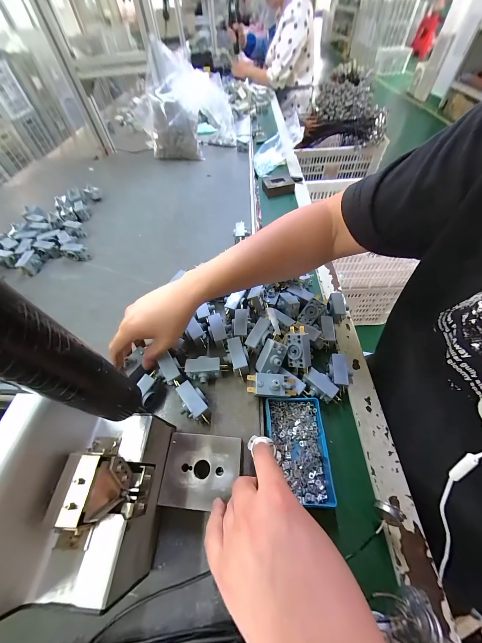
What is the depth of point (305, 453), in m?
0.274
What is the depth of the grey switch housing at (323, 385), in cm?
32.1
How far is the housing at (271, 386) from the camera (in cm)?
29.7
